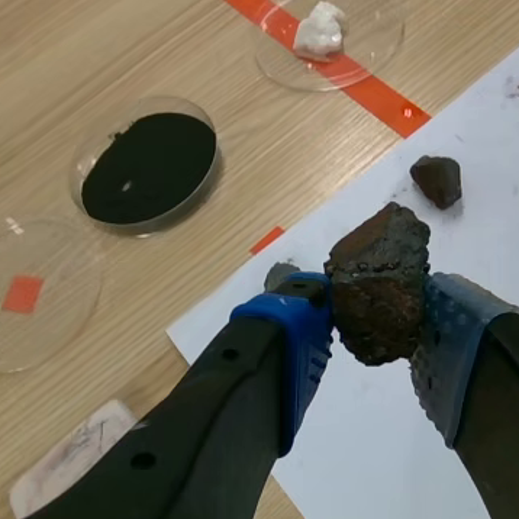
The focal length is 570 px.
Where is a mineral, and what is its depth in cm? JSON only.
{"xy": [379, 277], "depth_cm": 12.3}
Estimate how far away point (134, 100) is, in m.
0.34
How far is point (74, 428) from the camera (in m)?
0.26
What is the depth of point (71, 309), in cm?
28.8
